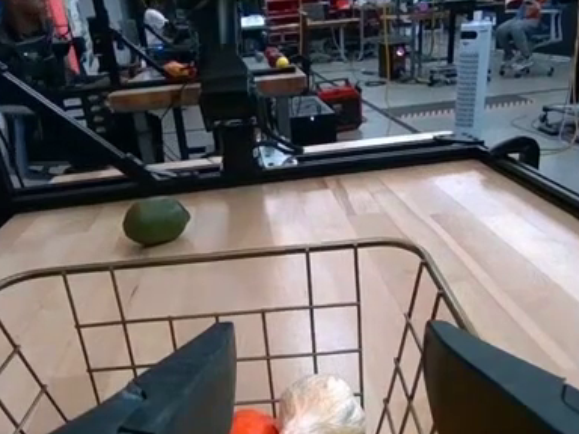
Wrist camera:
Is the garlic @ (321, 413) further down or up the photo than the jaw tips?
down
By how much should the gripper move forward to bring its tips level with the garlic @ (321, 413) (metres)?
0.090
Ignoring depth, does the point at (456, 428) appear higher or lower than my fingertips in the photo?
lower
